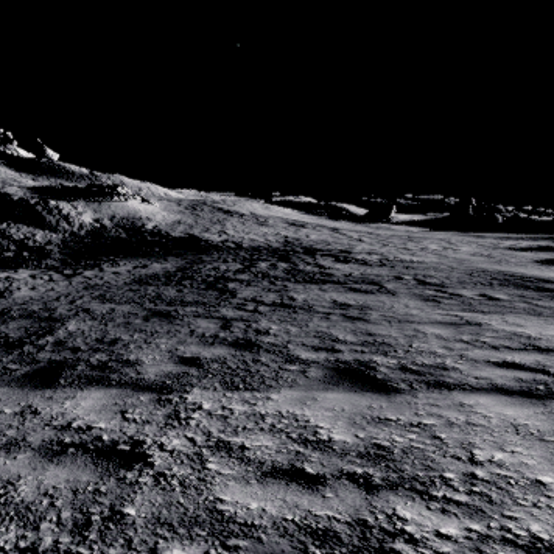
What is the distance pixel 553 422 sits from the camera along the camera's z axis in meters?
4.21

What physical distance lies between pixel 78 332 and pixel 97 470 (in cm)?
649

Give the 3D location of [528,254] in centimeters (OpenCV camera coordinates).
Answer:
(1398, -120, 2899)

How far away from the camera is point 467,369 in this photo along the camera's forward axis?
6186 mm

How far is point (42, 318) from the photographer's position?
10.8 metres

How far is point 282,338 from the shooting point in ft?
26.6

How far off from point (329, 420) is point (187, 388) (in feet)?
6.84

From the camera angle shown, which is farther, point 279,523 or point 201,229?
point 201,229

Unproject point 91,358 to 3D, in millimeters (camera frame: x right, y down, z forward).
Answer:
(-2850, 1258, 7385)

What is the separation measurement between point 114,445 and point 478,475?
105 inches

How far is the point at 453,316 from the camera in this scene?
1015 centimetres

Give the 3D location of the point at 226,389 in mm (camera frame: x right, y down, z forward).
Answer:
(-602, 1320, 5720)

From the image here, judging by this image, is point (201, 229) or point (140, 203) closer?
point (201, 229)

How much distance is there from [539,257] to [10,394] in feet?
89.8

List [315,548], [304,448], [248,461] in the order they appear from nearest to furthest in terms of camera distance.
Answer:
1. [315,548]
2. [248,461]
3. [304,448]

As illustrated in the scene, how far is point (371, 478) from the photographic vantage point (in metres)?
3.18

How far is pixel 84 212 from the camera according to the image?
3912cm

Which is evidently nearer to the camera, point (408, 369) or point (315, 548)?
point (315, 548)

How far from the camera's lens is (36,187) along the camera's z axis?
47800 mm

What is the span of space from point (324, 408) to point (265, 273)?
1343 centimetres

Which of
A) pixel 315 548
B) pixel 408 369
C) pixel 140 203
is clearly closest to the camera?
pixel 315 548

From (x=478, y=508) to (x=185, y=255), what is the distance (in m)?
24.0

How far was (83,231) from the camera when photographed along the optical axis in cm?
3513
